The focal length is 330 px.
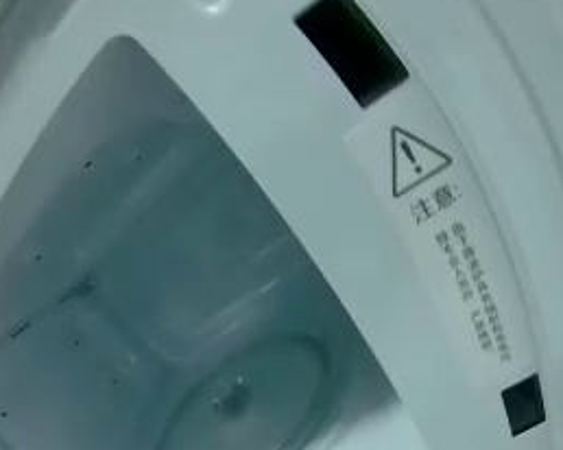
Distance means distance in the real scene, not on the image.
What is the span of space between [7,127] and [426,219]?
0.10 m

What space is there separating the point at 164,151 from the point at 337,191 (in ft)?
0.69

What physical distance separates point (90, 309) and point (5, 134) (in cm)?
33.4

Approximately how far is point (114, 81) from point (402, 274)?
84mm

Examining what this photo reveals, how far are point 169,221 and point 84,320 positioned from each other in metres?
0.16

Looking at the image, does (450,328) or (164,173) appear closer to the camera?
(450,328)

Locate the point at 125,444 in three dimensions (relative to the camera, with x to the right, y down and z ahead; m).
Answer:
(-0.154, 0.221, 0.259)

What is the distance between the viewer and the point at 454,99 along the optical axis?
6.0 centimetres

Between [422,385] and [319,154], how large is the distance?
0.07 meters

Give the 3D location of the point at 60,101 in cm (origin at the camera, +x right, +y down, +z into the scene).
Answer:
(-5.1, -3.3, 6.9)

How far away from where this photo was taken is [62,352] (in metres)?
0.28

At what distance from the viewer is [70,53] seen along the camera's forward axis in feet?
0.22

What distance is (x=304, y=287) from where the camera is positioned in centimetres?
33.6

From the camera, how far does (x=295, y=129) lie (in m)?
0.07

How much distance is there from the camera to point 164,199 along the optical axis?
32.2cm

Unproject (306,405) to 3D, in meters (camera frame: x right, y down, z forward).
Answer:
(0.022, 0.122, 0.208)

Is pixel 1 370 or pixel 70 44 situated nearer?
pixel 70 44

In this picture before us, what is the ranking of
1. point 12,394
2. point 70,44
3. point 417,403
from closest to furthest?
point 70,44, point 417,403, point 12,394

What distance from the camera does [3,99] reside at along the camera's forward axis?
67 mm

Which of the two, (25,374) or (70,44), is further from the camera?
(25,374)

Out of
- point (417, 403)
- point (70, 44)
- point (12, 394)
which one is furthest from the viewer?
point (12, 394)

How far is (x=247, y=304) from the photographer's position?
0.35 m

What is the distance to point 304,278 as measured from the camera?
0.34 m
